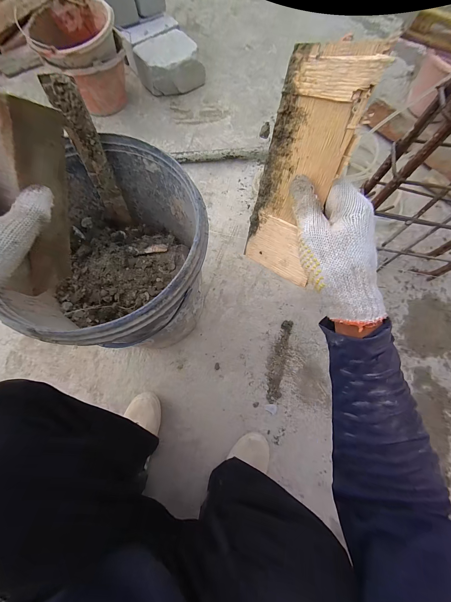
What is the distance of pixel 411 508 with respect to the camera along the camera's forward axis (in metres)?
0.21

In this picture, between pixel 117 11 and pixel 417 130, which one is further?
pixel 117 11

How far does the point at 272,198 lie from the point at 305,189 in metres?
0.05

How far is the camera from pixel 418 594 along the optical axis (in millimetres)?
174

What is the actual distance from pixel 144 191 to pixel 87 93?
57.2cm

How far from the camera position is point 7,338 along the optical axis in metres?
0.65

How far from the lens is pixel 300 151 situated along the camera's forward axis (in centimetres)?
24.1

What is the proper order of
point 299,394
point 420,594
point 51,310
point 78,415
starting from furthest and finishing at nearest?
point 299,394, point 51,310, point 78,415, point 420,594

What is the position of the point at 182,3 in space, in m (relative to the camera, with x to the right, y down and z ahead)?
(-0.179, -1.243, 1.005)

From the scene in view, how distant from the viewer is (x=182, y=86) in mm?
846

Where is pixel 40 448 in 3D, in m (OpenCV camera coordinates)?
(-0.249, 0.199, 0.324)

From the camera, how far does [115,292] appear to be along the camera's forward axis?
43.6 cm

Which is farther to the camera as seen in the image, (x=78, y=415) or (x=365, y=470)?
(x=78, y=415)

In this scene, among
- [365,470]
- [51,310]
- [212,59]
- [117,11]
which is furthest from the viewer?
[212,59]

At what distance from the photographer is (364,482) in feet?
0.82

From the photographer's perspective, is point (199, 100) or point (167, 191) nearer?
point (167, 191)

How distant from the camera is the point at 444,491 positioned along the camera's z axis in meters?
0.22

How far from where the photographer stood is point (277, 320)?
2.194ft

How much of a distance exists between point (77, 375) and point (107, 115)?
0.85 meters

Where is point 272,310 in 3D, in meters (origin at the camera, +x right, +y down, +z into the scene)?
(0.133, 0.027, 0.676)

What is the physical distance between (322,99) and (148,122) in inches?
32.97

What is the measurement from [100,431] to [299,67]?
20.88 inches

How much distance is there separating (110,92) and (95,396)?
36.65 inches
